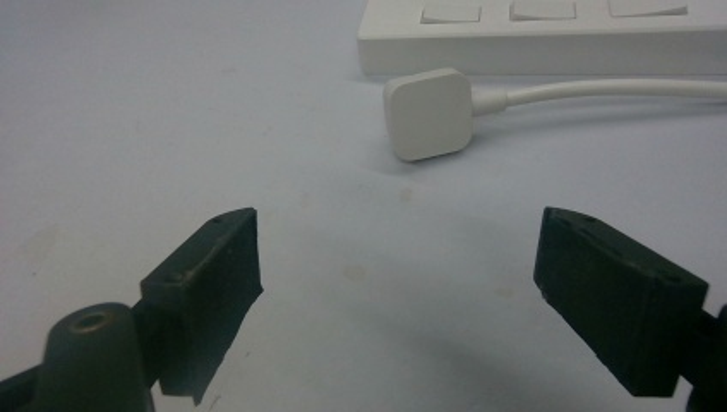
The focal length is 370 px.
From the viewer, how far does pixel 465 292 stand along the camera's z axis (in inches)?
5.55

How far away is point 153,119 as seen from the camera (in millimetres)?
230

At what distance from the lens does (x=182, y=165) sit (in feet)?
0.668

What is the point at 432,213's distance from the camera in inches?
6.34

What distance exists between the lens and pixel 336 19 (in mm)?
252

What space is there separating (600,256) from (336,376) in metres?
0.096

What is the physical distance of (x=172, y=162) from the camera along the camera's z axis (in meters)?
0.207

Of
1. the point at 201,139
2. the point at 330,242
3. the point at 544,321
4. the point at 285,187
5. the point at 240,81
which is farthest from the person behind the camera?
the point at 240,81

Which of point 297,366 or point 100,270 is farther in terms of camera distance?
point 100,270

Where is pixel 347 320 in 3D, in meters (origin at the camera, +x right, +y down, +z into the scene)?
(-0.006, 0.044, 0.143)

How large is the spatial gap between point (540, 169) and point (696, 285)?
4.27 inches

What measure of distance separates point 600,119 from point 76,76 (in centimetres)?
34.2

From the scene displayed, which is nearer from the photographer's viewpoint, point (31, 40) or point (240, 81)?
point (240, 81)

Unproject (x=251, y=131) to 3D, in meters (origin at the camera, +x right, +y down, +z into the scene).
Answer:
(-0.062, -0.041, 0.208)

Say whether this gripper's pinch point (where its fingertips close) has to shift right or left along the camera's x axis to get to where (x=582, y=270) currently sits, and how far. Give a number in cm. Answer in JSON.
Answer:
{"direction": "right", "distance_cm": 3.8}

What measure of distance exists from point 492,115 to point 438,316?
10.4 centimetres

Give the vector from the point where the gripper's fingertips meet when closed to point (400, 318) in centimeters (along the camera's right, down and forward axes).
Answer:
(0.5, 3.6, 2.8)

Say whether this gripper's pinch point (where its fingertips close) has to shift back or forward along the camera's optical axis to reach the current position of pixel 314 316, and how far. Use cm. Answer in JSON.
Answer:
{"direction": "forward", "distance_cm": 3.3}

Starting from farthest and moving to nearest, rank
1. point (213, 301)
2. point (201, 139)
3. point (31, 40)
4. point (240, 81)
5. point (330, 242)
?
point (31, 40) → point (240, 81) → point (201, 139) → point (330, 242) → point (213, 301)

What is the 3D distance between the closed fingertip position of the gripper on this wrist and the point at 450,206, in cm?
5.7

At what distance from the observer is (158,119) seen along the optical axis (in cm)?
22.9

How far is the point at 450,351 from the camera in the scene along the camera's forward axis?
131mm

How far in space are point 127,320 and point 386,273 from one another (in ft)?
0.336

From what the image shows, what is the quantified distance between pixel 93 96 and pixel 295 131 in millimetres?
161

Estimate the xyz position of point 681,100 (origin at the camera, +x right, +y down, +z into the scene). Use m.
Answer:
(0.146, -0.048, 0.170)

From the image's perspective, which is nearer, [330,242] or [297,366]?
[297,366]

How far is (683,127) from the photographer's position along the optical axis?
0.162 m
